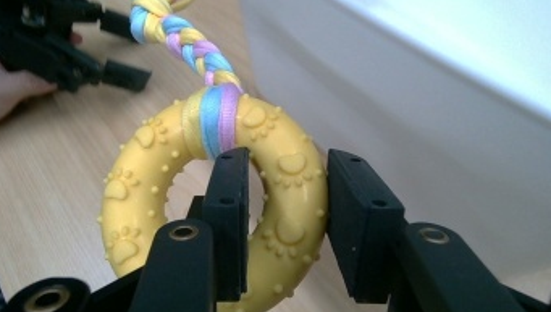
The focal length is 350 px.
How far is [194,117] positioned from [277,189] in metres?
0.035

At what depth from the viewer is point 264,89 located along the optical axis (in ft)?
0.906

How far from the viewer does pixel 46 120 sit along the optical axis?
0.319m

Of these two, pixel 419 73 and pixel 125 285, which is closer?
pixel 125 285

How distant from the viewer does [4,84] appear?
0.924 ft

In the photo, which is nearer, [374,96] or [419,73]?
[419,73]

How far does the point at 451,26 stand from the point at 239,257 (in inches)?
12.22

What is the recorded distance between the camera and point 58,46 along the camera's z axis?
27.0 cm

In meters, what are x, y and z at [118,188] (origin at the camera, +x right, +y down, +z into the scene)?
(-0.048, 0.010, 0.105)

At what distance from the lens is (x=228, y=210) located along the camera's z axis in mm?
73

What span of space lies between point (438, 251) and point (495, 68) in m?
0.293

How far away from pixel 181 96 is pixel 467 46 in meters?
0.254

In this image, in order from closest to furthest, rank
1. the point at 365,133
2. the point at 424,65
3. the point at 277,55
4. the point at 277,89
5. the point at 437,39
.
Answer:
the point at 424,65 → the point at 365,133 → the point at 277,55 → the point at 277,89 → the point at 437,39

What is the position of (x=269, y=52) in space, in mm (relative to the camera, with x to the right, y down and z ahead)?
(-4, -66, 228)

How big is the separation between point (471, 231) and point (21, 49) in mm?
325

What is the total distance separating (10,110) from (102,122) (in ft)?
0.261

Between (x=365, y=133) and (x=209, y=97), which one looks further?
(x=365, y=133)

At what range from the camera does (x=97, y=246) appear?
0.255 m

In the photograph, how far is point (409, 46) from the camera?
13.3cm

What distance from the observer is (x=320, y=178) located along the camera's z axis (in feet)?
0.326

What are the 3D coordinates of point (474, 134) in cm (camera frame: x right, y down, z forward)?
(7.6, -0.8, 13.9)

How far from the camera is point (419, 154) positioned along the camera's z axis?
0.568 feet

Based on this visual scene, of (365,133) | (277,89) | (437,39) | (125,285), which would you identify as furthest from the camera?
(437,39)
